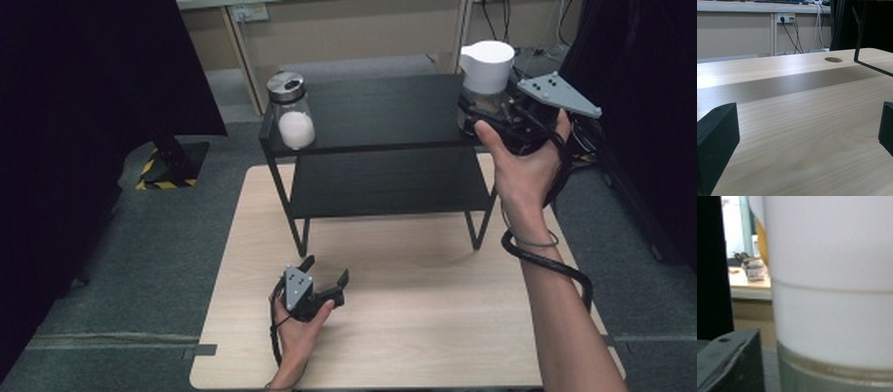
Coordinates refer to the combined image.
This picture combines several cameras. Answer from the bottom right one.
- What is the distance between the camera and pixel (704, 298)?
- approximately 143.7 cm
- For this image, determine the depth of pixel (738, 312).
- approximately 185.3 cm
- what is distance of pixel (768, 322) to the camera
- approximately 177.4 cm
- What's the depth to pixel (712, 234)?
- approximately 136.6 cm
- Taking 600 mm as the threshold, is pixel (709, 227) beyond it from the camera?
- yes
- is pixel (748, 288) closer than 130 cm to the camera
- no
